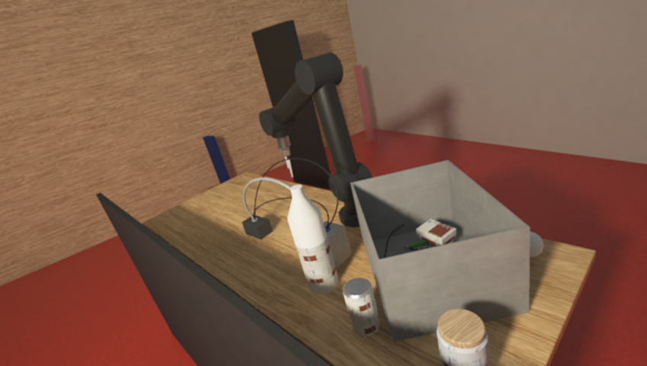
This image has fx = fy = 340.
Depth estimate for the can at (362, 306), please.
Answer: 74.1 cm
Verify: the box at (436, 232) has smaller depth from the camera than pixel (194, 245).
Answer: Yep
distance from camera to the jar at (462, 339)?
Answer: 57.2 cm
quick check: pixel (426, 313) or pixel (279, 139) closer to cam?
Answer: Pixel (426, 313)
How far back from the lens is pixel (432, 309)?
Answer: 72.3 cm
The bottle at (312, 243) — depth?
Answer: 87.7 cm
